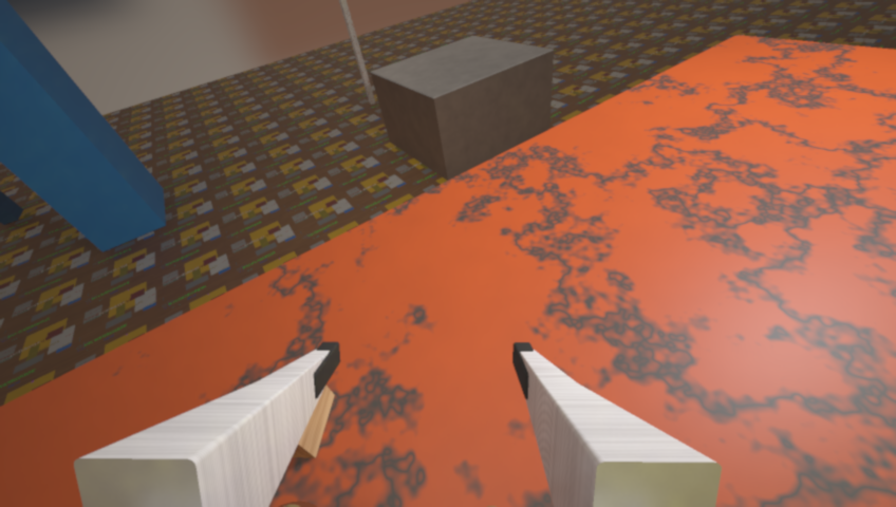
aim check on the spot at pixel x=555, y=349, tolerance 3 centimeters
No.

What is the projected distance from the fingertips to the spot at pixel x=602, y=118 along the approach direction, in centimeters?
30 centimeters.

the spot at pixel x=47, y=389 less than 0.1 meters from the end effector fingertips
No.

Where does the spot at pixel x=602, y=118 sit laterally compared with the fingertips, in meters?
About 0.19 meters to the right, I think.

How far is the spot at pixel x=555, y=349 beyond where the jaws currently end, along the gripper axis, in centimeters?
6 centimeters from the fingertips.

